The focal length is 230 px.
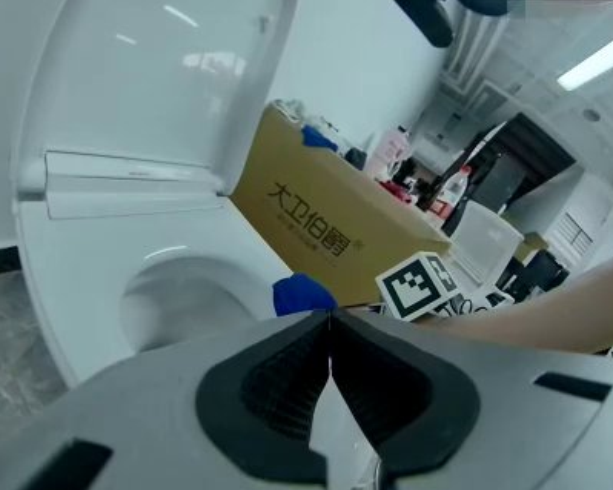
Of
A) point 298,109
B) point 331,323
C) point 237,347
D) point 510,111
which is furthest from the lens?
point 510,111

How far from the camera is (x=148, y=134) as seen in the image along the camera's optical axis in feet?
1.013

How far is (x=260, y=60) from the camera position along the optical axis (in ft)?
1.188

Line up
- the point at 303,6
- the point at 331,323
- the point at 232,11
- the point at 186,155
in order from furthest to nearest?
the point at 303,6 > the point at 186,155 > the point at 232,11 > the point at 331,323

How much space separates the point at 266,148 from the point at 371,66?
2.984 feet

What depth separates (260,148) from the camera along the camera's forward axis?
79.2 centimetres

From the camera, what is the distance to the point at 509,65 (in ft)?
5.677

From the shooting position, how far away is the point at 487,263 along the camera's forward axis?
1149mm

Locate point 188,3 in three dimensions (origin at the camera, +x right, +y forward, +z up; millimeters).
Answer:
(-183, 207, 338)

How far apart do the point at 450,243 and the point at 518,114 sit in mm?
3522

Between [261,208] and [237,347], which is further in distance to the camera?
[261,208]

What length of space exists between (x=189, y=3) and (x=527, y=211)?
474.1 centimetres

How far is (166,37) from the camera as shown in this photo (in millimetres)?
226

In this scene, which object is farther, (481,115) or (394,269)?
(481,115)

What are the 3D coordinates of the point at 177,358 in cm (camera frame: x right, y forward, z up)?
(-4.4, 7.4, -4.1)

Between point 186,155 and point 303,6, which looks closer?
point 186,155

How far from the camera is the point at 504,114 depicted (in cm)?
247.6

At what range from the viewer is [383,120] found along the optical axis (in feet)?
6.579

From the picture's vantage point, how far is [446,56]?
2031 mm

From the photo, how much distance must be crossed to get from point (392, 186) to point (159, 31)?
0.998 metres

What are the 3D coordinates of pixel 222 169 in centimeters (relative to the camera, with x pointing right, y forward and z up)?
(-18.2, 46.3, 15.5)

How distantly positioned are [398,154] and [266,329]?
1.041m

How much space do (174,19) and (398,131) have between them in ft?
2.946
